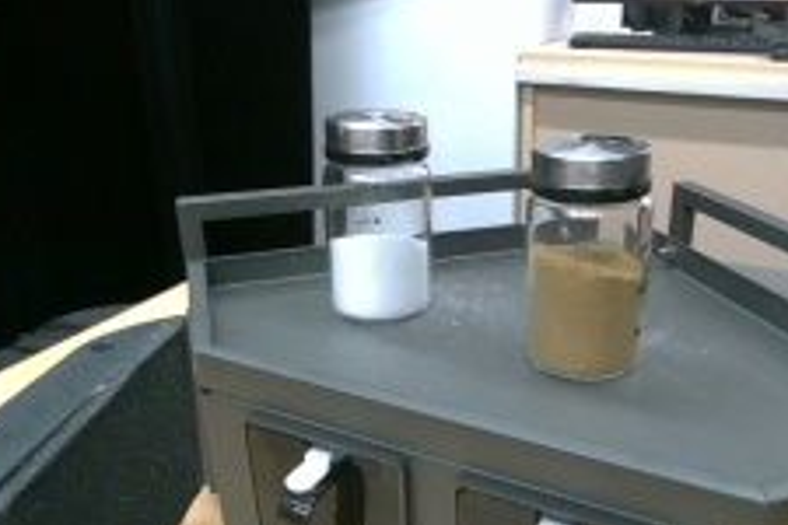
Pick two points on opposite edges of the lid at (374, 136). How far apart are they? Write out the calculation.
Real size ≈ 5.4 cm
Opposite edges: (327, 136), (425, 136)
Size in the image = 425 - 327 = 98 px
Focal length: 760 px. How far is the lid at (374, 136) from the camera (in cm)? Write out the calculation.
Distance from the camera = focal length · real size / size in the image = 760 · 5.4 / 98 = 41.9 cm
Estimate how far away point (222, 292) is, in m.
0.48
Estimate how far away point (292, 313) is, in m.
0.45
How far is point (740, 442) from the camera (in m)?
0.32
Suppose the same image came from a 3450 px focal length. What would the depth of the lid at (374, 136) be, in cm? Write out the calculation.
Distance from the camera = focal length · real size / size in the image = 3450 · 5.4 / 98 = 190.1 cm
